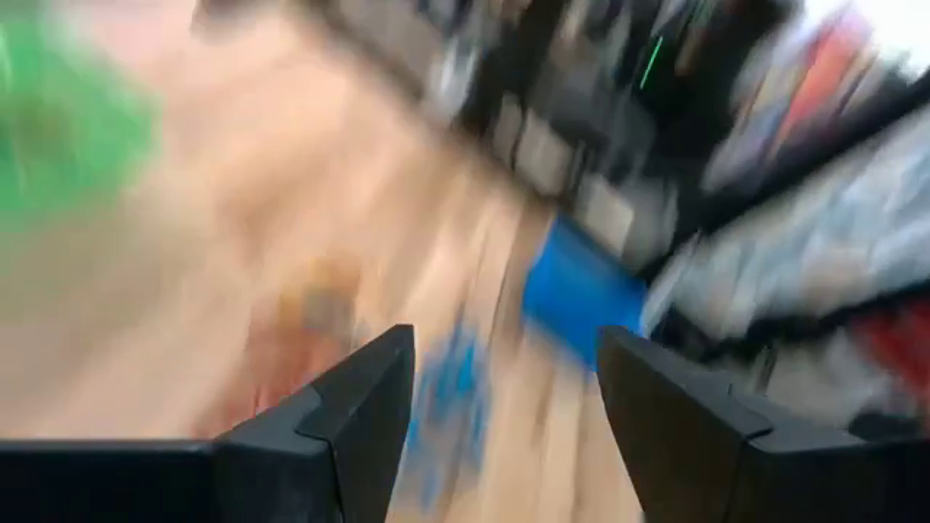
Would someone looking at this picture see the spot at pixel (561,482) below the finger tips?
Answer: Yes.
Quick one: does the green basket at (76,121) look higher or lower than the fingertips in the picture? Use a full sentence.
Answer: The green basket at (76,121) is higher in the picture.
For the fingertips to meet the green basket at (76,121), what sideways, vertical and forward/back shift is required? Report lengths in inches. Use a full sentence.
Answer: Travel 11.0 inches to the left, 1.5 inches up and 9.3 inches forward.
